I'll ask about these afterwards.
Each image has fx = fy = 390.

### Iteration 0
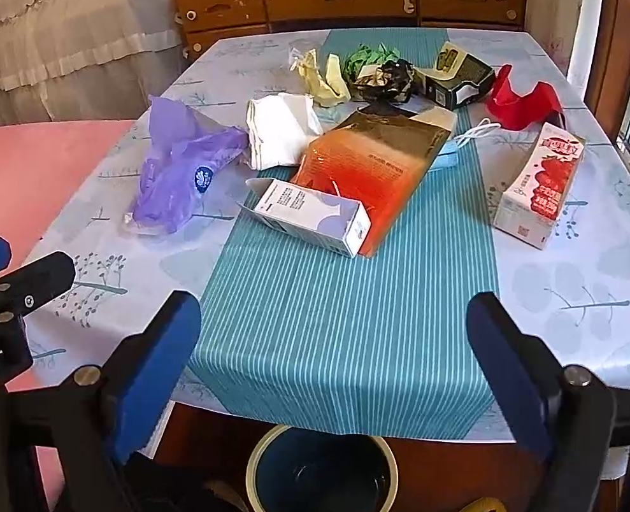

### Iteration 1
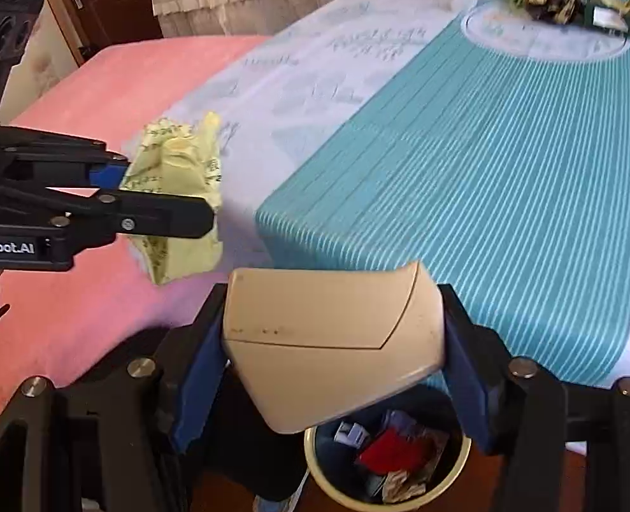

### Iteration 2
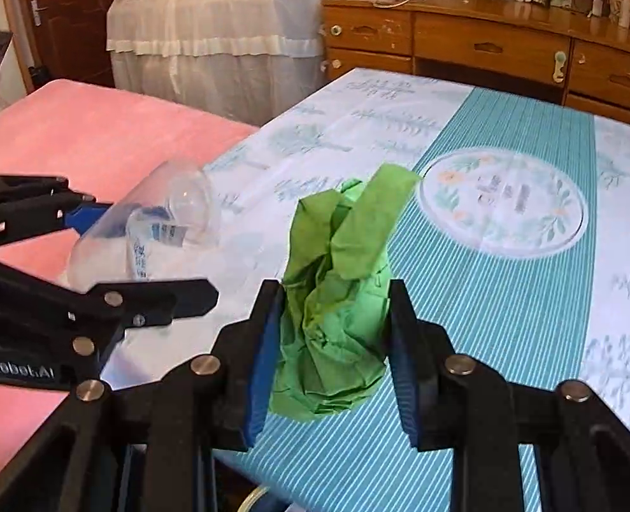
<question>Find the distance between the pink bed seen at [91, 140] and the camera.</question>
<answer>98.5 cm</answer>
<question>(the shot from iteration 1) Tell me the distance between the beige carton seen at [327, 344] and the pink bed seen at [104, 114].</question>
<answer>109.5 cm</answer>
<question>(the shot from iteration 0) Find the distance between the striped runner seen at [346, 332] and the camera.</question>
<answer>29.2 cm</answer>
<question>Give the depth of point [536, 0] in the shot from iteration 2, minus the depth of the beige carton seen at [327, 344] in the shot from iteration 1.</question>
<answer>100.8 cm</answer>
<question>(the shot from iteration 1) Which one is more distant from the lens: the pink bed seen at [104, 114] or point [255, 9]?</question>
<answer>point [255, 9]</answer>
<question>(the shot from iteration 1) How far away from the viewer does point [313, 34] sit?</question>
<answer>46.8 cm</answer>
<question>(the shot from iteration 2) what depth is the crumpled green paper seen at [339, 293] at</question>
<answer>11.5 cm</answer>
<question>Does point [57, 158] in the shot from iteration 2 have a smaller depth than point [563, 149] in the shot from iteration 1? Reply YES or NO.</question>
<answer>NO</answer>
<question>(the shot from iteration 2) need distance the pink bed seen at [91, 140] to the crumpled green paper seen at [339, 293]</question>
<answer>114.4 cm</answer>
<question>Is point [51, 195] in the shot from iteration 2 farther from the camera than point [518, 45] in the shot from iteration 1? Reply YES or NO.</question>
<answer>NO</answer>
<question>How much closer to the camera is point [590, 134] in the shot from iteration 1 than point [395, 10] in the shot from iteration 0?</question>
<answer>83.1 cm</answer>
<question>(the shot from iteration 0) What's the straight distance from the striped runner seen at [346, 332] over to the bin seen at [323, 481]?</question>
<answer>70.6 cm</answer>
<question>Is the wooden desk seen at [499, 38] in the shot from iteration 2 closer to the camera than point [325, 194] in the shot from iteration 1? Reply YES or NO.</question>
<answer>NO</answer>
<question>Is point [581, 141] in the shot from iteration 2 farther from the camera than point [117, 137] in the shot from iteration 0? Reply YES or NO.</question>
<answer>NO</answer>
